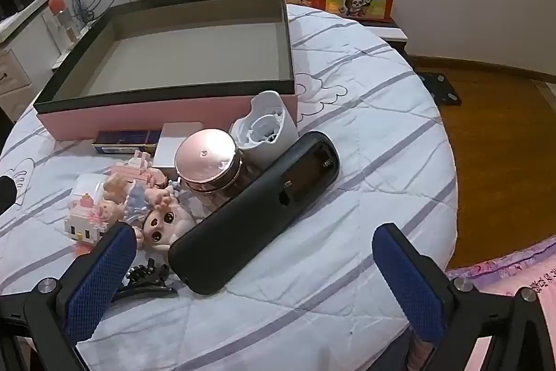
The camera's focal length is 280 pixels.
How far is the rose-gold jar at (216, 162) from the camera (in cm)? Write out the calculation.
Actual span ≈ 4.4 cm
Opposite edges: (186, 187), (236, 146)
Apparent span = √((236 − 186)² + (187 − 146)²) = 65 px
Depth = focal length × actual span / apparent span = 280 × 4.4 / 65 = 19.0 cm
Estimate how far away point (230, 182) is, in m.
0.19
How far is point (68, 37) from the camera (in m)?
0.98
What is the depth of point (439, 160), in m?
0.22
